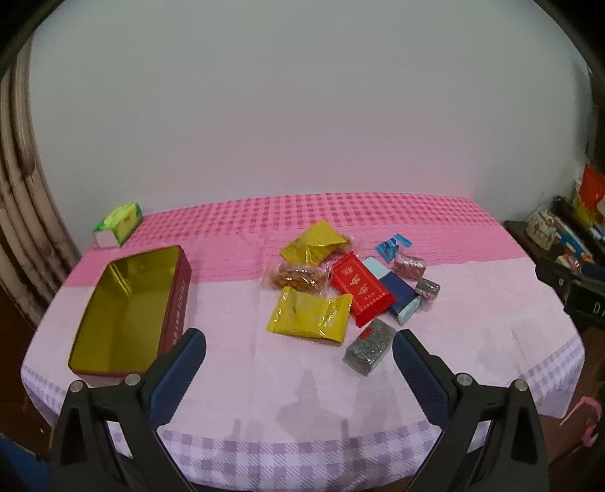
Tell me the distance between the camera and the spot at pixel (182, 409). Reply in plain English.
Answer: The depth of the spot at pixel (182, 409) is 20.4 centimeters.
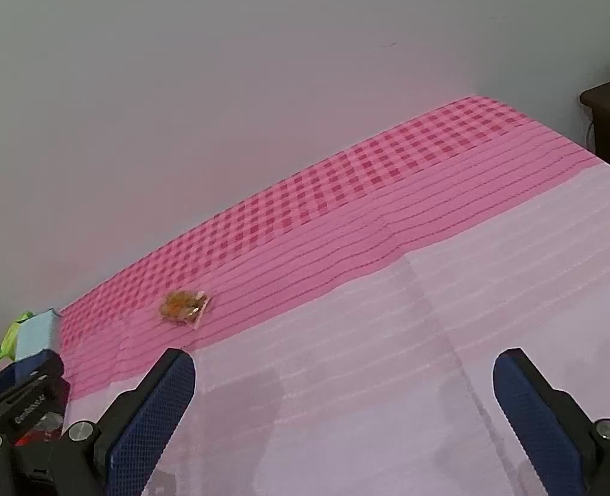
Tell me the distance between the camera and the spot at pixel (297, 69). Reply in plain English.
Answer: The depth of the spot at pixel (297, 69) is 50.6 centimeters.
